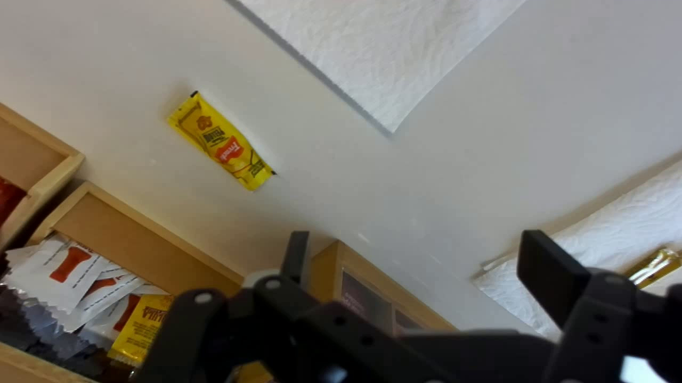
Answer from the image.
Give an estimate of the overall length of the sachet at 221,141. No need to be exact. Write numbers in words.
Eight centimetres
